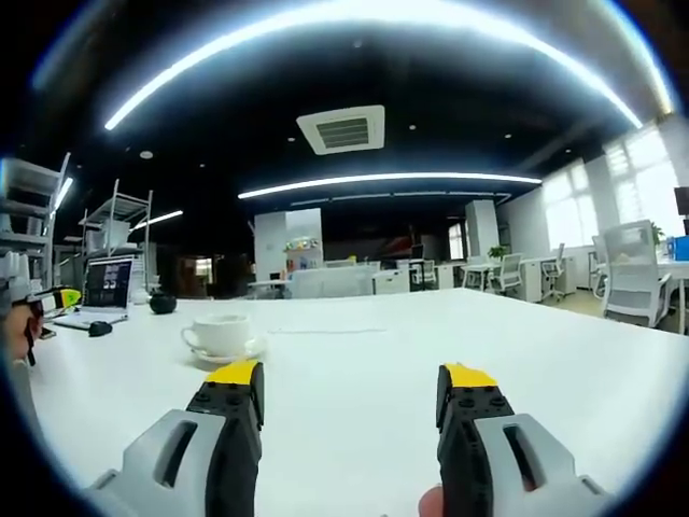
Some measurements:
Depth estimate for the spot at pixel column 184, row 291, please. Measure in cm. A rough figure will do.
444 centimetres

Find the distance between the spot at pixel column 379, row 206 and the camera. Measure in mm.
5305 millimetres

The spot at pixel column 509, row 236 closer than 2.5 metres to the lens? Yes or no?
No

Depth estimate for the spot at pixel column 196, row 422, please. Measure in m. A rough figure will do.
0.05 metres

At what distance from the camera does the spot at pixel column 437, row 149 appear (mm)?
2970 millimetres

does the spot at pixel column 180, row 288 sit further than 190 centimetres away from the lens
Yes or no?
Yes

